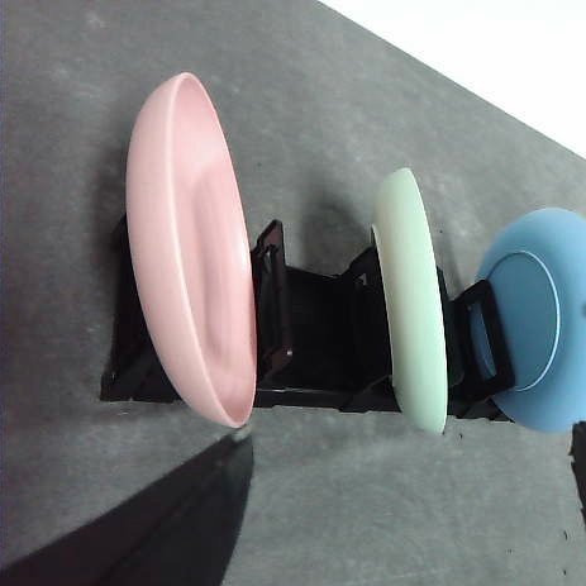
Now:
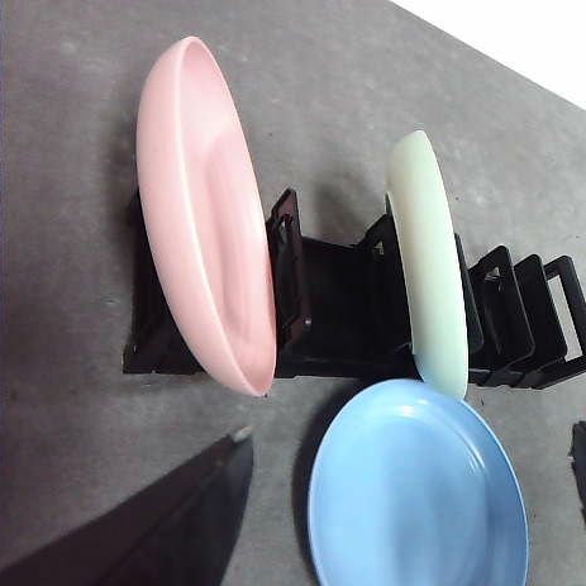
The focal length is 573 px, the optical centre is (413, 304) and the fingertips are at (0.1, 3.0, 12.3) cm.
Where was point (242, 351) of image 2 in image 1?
[221, 380]
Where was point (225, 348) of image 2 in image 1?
[204, 376]
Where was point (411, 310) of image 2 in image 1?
[392, 342]
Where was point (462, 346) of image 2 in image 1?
[442, 379]
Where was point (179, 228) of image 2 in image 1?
[164, 257]
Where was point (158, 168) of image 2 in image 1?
[147, 200]
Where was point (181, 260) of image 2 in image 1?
[166, 292]
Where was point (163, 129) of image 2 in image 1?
[154, 163]
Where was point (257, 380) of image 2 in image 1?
[235, 410]
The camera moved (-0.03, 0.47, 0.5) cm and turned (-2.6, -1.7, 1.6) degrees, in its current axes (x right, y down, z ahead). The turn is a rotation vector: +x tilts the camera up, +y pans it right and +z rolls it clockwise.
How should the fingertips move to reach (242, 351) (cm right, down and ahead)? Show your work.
Same point in image 1: (221, 380)
Lens distortion: small
Without the rotation = (221, 380) rotated by (2.6, 1.7, -1.6) degrees = (242, 358)
Disparity in y = 358 − 351 = 7 px, too small to triangulate
Estimated depth ≈ 36.0 cm
Right of the camera = (x − centre x) × depth / focal length = (242 − 413) × 36.0 / 573 = -10.7 cm
Down from the camera = (y − centre y) × depth / focal length = (351 − 304) × 36.0 / 573 = 3.0 cm
Offset = (right, down, depth) − fingertips = (-10.7, 3.0, 36.0) − (0.1, 3.0, 12.3) = (-10.8, 0.0, 23.7) cm
Between the fingers? no
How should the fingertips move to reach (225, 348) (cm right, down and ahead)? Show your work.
Same point in image 1: (204, 376)
Lens distortion: small
Without the rotation = (204, 376) rotated by (2.6, 1.7, -1.6) degrees = (226, 355)
Disparity in y = 355 − 348 = 7 px, too small to triangulate
Estimated depth ≈ 26.7 cm
Right of the camera = (x − centre x) × depth / focal length = (225 − 413) × 26.7 / 573 = -8.8 cm
Down from the camera = (y − centre y) × depth / focal length = (348 − 304) × 26.7 / 573 = 2.1 cm
Offset = (right, down, depth) − fingertips = (-8.8, 2.1, 26.7) − (0.1, 3.0, 12.3) = (-8.9, -0.9, 14.4) cm
Between the fingers? no
